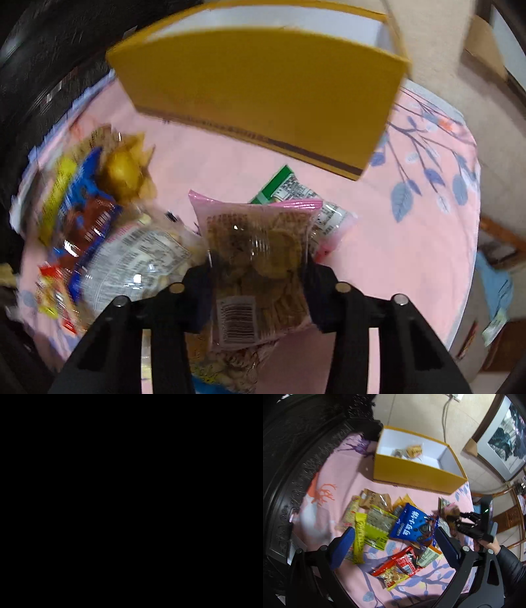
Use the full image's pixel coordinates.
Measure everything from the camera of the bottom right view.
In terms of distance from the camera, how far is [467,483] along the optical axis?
0.472m

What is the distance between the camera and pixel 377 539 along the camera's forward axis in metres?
0.247

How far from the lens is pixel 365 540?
0.246 m

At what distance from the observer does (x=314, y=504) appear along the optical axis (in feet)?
0.827

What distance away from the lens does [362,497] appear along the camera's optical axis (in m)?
0.276

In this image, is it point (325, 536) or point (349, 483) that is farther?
point (349, 483)

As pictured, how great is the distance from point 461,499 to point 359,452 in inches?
20.30

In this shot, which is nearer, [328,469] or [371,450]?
[328,469]

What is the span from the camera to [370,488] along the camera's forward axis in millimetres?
328

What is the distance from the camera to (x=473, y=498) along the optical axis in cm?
84.6

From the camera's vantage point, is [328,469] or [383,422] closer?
[328,469]

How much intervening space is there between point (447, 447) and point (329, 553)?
21.79 inches

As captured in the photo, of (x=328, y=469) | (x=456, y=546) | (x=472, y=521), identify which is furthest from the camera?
(x=328, y=469)

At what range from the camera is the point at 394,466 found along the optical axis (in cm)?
27.4

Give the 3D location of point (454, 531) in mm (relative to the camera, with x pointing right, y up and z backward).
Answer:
(200, -108, -281)

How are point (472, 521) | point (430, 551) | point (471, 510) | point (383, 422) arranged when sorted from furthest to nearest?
1. point (383, 422)
2. point (471, 510)
3. point (472, 521)
4. point (430, 551)

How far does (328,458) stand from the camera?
330 millimetres

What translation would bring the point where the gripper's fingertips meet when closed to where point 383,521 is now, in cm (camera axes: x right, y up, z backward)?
(-2.9, -2.4, -12.9)

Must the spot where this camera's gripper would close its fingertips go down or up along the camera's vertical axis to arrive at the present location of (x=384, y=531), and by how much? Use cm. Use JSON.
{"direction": "down", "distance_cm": 5.0}

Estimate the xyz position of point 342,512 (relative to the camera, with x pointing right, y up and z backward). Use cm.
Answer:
(-15.4, -4.1, -26.8)

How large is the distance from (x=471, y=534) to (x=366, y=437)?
597 mm

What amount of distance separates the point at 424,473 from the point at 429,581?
0.340 m

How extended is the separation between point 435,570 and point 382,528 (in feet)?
0.724

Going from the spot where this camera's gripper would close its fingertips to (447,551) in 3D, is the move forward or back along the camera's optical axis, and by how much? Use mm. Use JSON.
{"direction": "back", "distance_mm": 55}

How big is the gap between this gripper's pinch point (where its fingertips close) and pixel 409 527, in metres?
0.116

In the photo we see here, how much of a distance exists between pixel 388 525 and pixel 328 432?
1.361 ft

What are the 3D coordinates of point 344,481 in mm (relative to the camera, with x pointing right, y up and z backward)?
(-174, 60, -318)
